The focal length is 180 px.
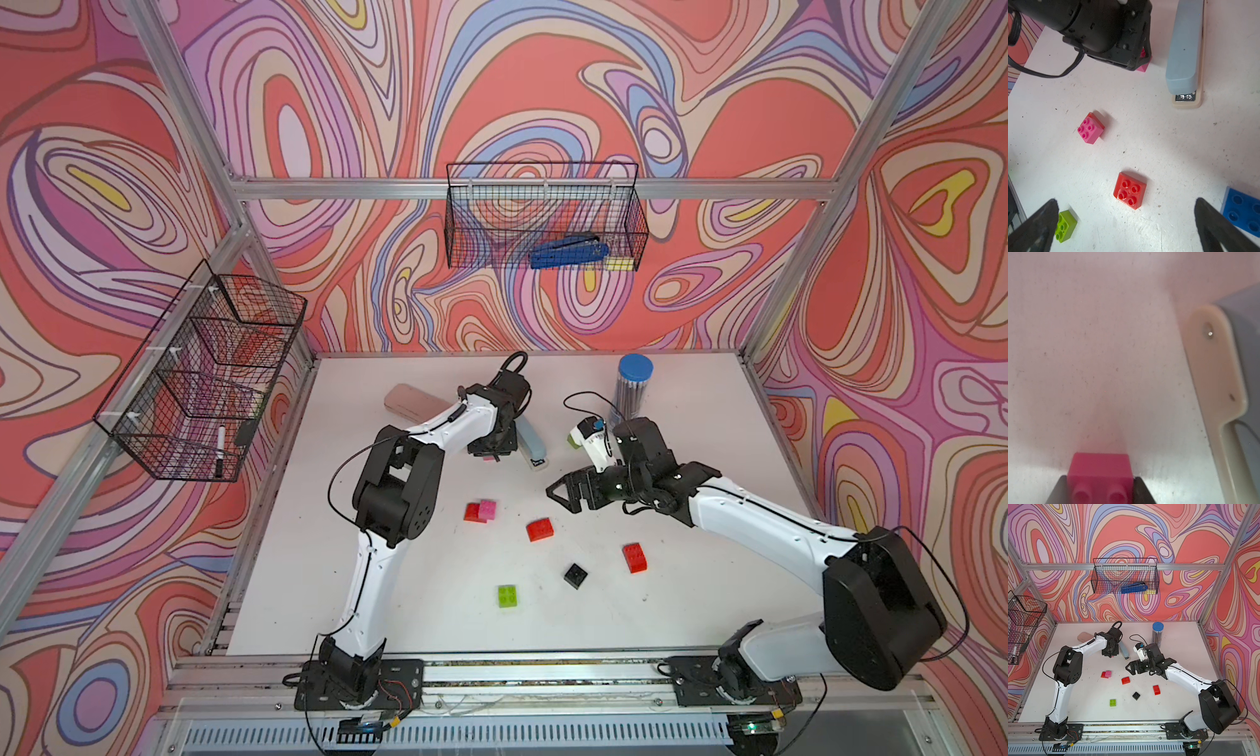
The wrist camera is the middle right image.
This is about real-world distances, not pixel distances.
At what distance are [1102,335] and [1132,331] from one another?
16mm

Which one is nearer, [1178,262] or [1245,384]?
[1245,384]

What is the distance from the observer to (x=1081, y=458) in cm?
9.6

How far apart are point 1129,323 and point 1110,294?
0.64 inches

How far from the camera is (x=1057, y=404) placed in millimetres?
95

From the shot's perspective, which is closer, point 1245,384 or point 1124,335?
point 1245,384

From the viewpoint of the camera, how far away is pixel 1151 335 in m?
0.098

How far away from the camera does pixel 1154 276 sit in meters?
0.094

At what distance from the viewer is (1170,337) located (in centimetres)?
10.0

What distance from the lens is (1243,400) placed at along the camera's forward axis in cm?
7.2

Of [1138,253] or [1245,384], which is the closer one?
[1245,384]

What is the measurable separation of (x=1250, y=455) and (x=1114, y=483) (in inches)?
2.28

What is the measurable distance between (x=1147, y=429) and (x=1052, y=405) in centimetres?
5.5

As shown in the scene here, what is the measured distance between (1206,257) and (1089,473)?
0.367 ft

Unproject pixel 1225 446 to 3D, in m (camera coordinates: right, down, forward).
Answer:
(0.043, 0.031, 0.098)

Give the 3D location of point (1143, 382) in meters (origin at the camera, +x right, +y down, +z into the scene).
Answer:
(0.004, 0.002, 0.101)

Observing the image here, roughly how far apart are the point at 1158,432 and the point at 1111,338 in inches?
2.20

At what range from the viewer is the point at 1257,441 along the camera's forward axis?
7.6 centimetres

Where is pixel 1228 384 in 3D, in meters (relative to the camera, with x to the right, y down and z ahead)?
(0.034, 0.002, 0.076)

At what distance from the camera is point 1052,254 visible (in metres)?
0.085

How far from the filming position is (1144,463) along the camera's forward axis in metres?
0.107
